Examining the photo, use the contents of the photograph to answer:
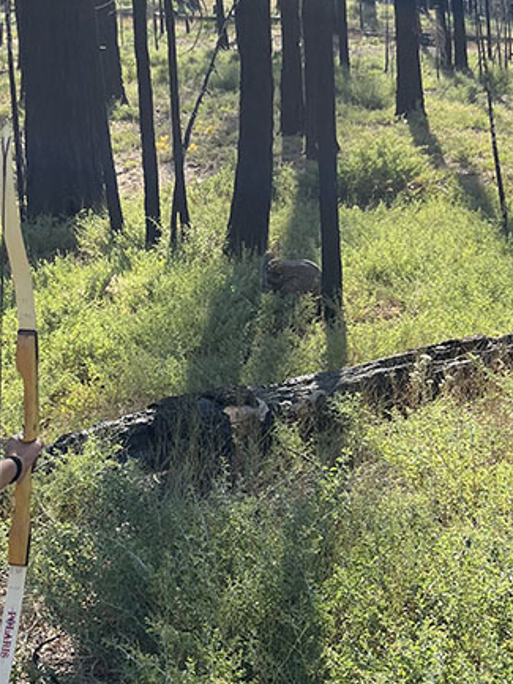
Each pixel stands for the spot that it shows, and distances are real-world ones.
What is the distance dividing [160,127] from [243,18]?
34.7 feet

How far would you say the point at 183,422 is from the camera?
5876 mm

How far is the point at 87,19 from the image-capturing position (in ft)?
39.8

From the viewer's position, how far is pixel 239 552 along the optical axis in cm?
398

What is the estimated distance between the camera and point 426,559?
12.3ft

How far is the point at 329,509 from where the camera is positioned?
14.0 ft

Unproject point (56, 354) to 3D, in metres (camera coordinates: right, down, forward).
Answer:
(-1.50, 0.09, 7.52)

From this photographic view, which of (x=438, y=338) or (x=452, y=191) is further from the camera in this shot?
(x=452, y=191)

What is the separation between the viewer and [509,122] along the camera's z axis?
76.0 ft

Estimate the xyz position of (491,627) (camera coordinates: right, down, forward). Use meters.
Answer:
(0.70, 0.86, 3.23)

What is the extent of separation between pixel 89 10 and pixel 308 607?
10.1m

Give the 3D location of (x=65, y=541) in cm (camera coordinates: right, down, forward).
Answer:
(-78, 81, 416)

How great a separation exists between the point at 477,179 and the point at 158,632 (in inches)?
580

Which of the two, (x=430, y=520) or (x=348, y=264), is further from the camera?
(x=348, y=264)

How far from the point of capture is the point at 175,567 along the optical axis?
13.0ft

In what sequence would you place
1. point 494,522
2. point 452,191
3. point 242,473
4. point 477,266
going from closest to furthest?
point 494,522
point 242,473
point 477,266
point 452,191

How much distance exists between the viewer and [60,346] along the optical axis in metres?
7.60

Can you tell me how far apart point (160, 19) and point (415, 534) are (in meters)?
32.5

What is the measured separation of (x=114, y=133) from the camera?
2105 centimetres

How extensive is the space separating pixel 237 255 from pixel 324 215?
1756 mm

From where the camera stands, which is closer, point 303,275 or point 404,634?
point 404,634

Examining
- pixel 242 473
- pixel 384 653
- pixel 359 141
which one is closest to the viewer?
pixel 384 653

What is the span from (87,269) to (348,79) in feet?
55.4
